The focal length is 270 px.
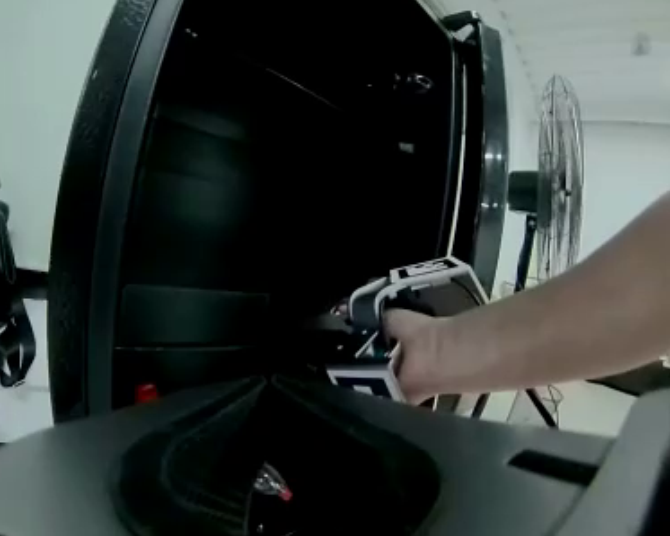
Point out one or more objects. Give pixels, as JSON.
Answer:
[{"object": "open fridge", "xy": [275, 150]}]

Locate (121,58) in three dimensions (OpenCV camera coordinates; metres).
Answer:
(-0.094, -0.100, 0.079)

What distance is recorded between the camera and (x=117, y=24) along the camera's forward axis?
0.239ft

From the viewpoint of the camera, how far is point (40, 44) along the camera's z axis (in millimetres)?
291

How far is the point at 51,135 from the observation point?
15.34 inches

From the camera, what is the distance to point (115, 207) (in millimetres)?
95

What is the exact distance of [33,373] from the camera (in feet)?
1.109

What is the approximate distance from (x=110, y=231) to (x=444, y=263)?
0.257 meters

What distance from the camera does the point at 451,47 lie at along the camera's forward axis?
0.311 m

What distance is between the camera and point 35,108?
33.9cm

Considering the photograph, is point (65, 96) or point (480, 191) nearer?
point (480, 191)

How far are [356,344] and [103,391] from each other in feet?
0.548

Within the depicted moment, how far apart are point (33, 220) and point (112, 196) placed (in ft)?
2.319

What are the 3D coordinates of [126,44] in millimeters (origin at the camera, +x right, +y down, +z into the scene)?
(-92, -108, 78)

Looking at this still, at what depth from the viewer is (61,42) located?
332mm

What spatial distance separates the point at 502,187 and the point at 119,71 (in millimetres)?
387

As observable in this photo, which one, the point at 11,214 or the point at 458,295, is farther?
the point at 11,214

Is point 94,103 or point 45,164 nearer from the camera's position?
point 94,103
